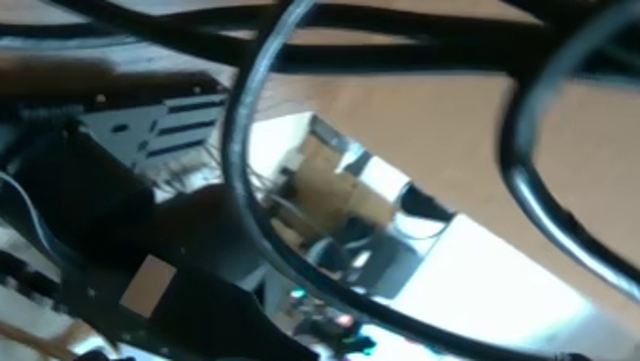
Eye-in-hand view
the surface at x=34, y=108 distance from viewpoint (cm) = 32
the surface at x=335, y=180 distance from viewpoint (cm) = 380
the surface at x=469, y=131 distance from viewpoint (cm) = 80
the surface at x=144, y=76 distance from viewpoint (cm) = 42
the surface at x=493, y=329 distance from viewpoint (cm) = 393
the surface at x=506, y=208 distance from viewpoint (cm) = 81
